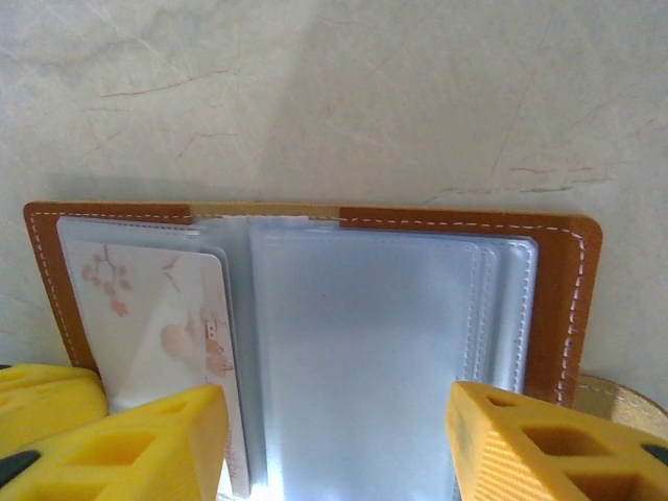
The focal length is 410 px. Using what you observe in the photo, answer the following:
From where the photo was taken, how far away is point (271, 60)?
10.3 centimetres

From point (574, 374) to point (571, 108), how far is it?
61mm

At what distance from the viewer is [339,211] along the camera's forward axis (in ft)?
0.34

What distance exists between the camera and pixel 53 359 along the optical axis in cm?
15.6

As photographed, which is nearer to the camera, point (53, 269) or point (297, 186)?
point (297, 186)

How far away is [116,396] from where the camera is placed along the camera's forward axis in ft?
0.45

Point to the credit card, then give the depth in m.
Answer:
[158, 312], 0.121 m

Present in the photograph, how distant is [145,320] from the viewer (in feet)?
0.41

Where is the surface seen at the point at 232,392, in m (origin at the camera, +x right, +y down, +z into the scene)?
(-0.029, 0.042, 0.122)

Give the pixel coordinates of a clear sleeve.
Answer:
(365, 343)

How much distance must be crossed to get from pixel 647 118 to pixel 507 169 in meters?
0.03

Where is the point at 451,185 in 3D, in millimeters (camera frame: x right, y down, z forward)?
(30, -16, 99)

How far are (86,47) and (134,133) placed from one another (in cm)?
2.7

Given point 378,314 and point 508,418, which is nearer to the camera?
point 508,418

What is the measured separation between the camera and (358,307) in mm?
103

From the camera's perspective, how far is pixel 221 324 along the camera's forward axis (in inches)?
4.56

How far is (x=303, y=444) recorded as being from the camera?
0.12 m

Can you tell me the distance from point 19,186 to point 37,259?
27 mm

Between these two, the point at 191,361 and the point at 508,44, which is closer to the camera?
the point at 508,44
